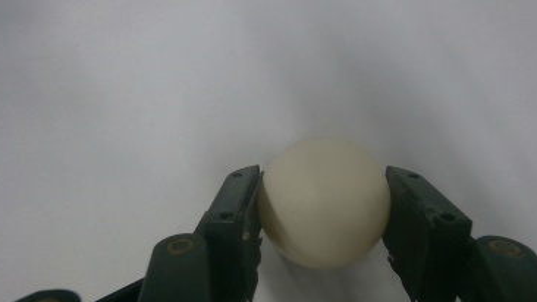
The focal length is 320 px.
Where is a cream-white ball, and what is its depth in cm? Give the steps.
Location: (323, 203)
Edge pixels: (322, 138), (333, 268)
Apparent size = √((333 − 322)² + (268 − 138)²) = 130 px
True size ≈ 3.2 cm
Depth = focal length × true size / apparent size = 320 × 3.2 / 130 = 7.9 cm
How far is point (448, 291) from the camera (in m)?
0.067
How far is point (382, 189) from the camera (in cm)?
7.9
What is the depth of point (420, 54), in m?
0.140
